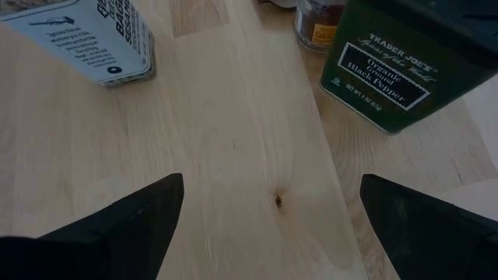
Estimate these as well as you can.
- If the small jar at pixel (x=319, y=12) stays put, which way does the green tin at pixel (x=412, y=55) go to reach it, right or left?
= left
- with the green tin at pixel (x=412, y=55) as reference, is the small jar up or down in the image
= up
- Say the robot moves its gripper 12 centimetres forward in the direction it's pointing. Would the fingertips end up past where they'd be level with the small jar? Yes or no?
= yes
